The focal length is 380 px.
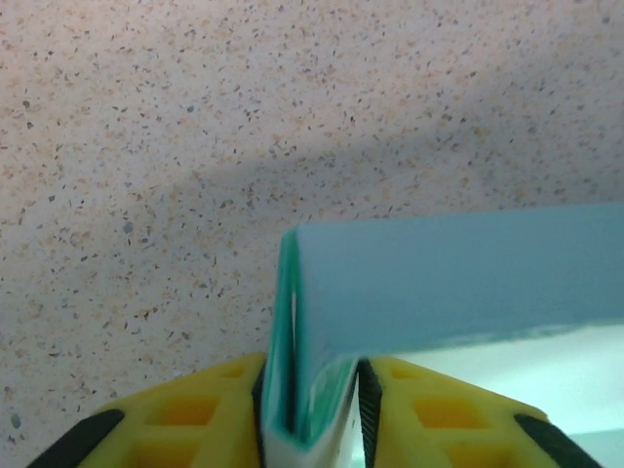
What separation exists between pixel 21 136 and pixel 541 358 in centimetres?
24.2

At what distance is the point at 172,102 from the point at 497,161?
15.5 centimetres

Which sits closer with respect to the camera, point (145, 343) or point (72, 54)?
point (145, 343)

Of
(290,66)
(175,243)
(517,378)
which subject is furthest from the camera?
(290,66)

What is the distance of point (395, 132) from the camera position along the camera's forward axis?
17.7cm

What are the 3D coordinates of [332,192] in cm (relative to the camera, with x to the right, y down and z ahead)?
(0.9, -1.8, 17.0)

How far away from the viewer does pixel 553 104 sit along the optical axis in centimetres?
18.0

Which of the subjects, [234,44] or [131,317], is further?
[234,44]

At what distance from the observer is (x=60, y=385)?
15.0cm

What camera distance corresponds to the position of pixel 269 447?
0.070 meters

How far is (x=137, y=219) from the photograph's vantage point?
0.167 meters

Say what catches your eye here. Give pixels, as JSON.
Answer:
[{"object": "paper box", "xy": [458, 283]}]

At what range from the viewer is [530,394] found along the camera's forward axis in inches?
5.56

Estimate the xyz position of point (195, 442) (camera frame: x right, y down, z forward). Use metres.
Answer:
(-0.017, 0.031, 0.056)

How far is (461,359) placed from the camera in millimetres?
136

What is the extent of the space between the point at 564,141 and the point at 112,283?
0.697ft

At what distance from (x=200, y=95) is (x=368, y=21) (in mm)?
93

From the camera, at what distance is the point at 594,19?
0.631ft
